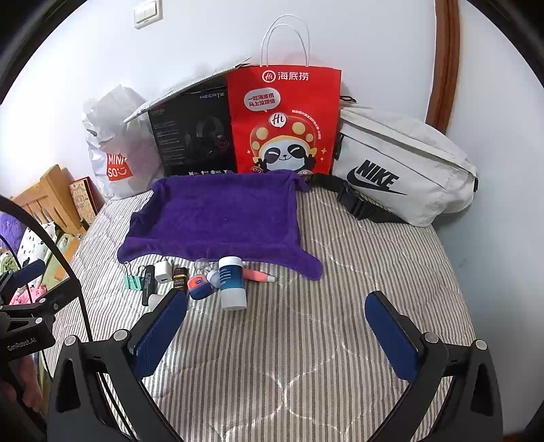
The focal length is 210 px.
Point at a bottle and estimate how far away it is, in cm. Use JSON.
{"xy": [231, 289], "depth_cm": 27.6}
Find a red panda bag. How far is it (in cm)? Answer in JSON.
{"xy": [284, 108], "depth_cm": 38.0}
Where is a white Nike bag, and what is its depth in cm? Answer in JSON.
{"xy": [397, 160], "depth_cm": 34.7}
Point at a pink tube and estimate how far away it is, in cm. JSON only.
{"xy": [248, 273], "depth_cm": 32.1}
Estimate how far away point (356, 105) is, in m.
0.37
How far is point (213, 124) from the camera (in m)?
0.42
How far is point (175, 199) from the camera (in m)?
0.47
